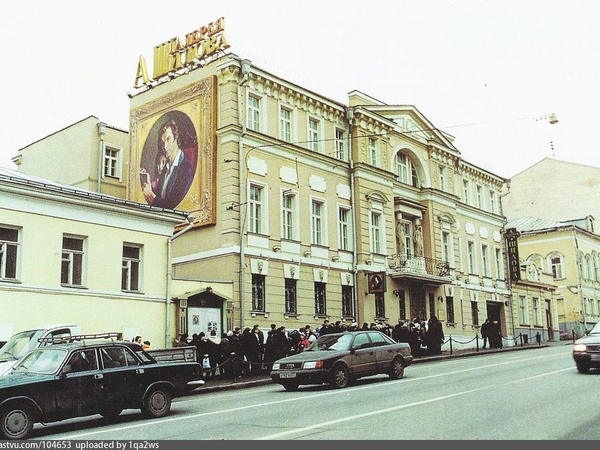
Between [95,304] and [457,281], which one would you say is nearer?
[95,304]

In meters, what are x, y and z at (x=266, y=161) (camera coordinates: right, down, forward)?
(-1.46, -2.75, 28.70)

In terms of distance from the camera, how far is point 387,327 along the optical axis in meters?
27.6

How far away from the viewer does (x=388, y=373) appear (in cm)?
1882

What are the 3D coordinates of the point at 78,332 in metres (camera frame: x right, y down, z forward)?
(-5.84, 2.82, 17.53)

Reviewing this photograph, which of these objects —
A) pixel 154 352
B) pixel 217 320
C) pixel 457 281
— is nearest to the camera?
pixel 154 352

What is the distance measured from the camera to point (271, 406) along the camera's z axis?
44.0 feet

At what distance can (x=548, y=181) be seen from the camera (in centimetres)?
6577

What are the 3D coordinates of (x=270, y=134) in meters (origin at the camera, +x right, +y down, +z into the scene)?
(-1.29, -3.97, 29.14)

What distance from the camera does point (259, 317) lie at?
26.9m

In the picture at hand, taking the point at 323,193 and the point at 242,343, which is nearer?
the point at 242,343

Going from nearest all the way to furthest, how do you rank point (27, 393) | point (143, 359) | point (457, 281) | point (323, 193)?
point (27, 393)
point (143, 359)
point (323, 193)
point (457, 281)

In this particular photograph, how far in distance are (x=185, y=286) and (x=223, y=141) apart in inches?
272

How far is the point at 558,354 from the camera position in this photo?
2705 cm

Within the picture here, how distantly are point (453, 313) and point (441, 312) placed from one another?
1898 millimetres

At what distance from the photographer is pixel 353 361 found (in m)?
17.5

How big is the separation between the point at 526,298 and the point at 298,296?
27040 millimetres

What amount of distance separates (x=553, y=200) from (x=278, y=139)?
45445 millimetres

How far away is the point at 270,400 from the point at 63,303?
8.47m

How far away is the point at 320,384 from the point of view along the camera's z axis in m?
18.0

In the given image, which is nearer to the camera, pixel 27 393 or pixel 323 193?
pixel 27 393

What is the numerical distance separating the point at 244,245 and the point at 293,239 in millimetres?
3371

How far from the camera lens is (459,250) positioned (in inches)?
1640
